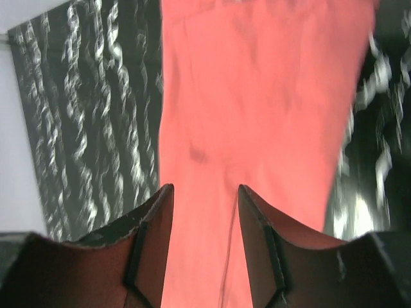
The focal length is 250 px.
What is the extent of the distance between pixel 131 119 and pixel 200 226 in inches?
8.11

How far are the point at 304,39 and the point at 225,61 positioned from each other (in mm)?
91

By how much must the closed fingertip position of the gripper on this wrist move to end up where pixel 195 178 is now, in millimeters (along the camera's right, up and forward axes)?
(-16, -11, 207)

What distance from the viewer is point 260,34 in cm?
27.6

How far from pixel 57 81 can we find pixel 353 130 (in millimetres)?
536

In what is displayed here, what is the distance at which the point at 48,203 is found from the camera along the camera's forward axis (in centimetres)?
63.8

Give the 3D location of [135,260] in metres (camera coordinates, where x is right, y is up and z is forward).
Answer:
(-0.021, -0.031, 0.074)

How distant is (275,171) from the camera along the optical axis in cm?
29.2

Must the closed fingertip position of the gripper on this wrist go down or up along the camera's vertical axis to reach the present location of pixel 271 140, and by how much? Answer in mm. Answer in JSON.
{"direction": "up", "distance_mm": 38}

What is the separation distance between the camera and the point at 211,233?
346 mm

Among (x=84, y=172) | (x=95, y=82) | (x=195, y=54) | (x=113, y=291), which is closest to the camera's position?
(x=113, y=291)

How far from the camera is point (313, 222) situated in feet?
0.923

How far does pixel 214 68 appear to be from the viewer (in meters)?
0.312

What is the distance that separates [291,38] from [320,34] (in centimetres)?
2.7

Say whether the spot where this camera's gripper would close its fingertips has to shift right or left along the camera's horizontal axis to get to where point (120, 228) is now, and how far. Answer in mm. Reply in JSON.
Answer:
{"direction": "left", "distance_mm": 27}

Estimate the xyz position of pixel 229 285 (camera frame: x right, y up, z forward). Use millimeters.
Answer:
(31, -187, 364)

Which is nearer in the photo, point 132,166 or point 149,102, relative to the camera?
point 149,102

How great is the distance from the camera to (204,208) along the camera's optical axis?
0.346 meters

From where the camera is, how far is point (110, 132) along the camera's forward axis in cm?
44.9

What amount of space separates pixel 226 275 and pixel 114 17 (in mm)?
427

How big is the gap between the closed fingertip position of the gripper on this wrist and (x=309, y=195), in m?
0.172

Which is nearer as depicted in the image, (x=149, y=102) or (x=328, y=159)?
(x=328, y=159)

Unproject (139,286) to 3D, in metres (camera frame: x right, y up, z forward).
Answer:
(-0.021, -0.040, 0.077)

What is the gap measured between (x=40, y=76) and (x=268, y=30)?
1.655 ft

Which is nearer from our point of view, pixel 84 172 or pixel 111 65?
pixel 111 65

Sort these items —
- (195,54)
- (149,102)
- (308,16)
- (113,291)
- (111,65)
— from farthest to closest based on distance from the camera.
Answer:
(111,65), (149,102), (195,54), (308,16), (113,291)

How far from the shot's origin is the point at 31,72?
0.553m
